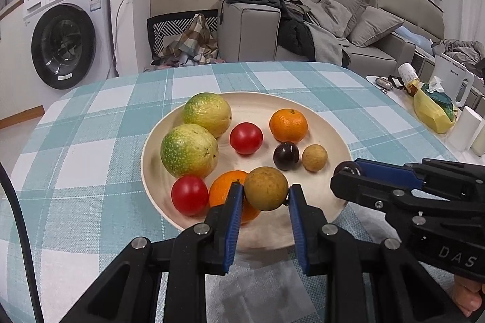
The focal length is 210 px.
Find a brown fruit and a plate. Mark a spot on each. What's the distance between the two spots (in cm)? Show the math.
Brown fruit: pixel (264, 186), depth: about 12.4 cm
Plate: pixel (270, 230), depth: about 17.3 cm
Difference in the image plane: about 5.5 cm
Depth difference = 17.3 - 12.4 = 4.9 cm
Straight-line distance = sqrt(difference in the image plane^2 + depth difference^2) = sqrt(5.5^2 + 4.9^2) = 7.4 cm
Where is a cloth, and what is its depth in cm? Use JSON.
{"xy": [95, 215], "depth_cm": 15.0}
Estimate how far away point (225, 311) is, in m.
0.114
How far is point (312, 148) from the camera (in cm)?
22.3
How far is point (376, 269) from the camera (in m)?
0.062
